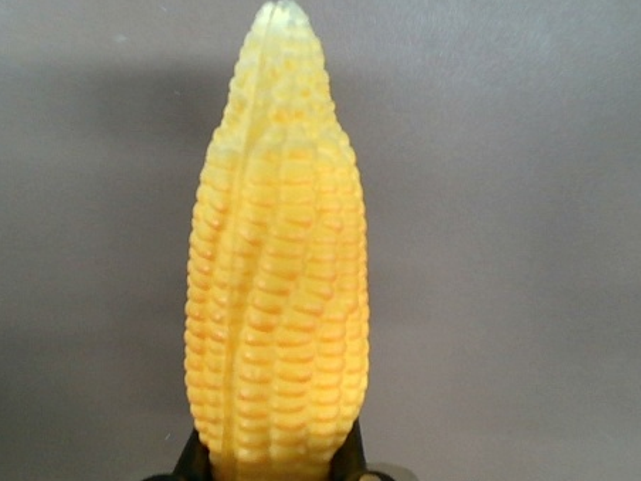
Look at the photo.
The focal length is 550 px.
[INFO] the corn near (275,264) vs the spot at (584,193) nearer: corn near (275,264)
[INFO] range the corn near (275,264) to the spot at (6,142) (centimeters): 21
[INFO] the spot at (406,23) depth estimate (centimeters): 23
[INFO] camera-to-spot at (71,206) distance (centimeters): 27
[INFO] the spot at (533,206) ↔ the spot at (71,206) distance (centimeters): 22
